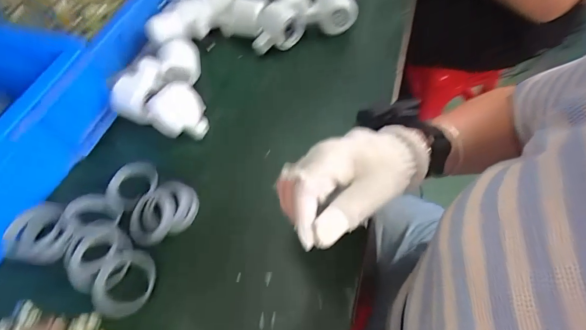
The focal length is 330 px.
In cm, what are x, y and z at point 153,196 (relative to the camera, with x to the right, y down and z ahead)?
(-17.2, 3.9, 40.9)

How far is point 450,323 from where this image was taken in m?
0.225

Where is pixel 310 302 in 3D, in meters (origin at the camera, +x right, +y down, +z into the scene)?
(0.019, 0.147, 0.353)

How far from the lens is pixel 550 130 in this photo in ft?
0.813

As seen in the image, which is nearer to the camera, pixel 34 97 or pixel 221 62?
pixel 34 97

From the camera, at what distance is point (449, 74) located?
994 mm

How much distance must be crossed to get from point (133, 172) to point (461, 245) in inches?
15.45

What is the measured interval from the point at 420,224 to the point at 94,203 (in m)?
0.470

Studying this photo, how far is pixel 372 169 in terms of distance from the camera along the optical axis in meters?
0.279

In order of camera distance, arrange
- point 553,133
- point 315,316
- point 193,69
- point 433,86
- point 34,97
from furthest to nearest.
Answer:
point 433,86 → point 193,69 → point 34,97 → point 315,316 → point 553,133

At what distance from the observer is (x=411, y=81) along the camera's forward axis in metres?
0.981

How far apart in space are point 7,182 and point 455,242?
0.478m

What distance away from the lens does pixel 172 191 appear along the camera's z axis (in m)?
0.414

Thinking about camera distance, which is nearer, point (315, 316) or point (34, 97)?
point (315, 316)

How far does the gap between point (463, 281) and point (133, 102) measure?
47.8 centimetres

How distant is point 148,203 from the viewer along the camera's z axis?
0.409 metres

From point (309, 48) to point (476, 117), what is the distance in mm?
368

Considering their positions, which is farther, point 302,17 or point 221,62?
point 221,62

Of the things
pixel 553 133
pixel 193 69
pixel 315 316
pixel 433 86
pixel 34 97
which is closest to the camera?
pixel 553 133

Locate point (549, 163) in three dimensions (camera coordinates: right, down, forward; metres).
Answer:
(0.175, -0.001, 0.225)

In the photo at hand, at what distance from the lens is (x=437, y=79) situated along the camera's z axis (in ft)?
3.278

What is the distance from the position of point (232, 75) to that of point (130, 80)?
18.8 centimetres

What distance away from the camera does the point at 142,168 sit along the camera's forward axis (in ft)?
1.457
